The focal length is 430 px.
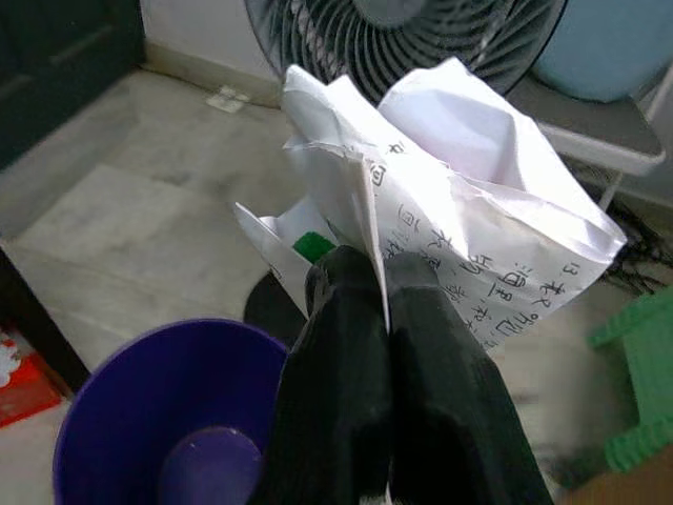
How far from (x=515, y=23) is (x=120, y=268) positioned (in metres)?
0.82

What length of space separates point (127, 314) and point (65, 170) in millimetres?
416

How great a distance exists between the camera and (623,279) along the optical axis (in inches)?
41.34

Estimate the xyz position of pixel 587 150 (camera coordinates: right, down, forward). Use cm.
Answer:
(45.8, -17.9, 76.8)

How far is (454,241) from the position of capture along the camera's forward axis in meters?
0.09

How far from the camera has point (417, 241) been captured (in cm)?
8.9

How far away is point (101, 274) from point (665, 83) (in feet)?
3.98

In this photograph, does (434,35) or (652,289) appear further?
(652,289)

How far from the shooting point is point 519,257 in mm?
87

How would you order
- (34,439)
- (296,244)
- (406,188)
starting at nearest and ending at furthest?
(406,188)
(296,244)
(34,439)

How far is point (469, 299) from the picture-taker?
0.10 metres

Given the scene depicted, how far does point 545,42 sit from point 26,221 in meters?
1.00

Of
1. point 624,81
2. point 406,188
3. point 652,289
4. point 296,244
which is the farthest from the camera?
point 652,289

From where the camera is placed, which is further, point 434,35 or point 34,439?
point 34,439

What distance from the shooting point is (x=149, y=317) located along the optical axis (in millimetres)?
822

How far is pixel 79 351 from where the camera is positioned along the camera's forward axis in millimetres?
772

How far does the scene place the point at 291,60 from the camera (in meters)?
0.38

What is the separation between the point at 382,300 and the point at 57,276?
0.95 metres

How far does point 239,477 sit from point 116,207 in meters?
0.63

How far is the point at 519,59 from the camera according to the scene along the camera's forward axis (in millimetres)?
322

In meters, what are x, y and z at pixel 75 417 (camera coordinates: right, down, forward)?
(-0.261, 0.168, 0.430)

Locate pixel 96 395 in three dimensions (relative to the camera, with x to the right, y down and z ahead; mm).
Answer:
(-256, 156, 458)
